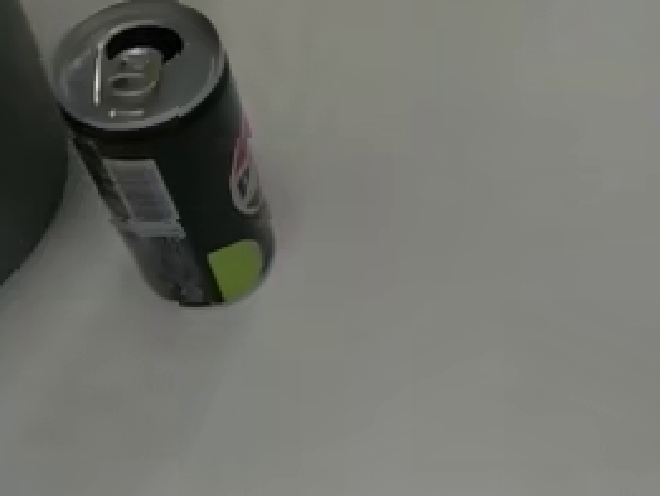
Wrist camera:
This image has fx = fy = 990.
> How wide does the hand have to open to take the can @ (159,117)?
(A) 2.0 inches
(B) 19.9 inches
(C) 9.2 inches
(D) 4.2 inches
A
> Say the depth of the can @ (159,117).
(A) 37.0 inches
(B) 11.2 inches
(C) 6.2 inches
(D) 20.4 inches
B
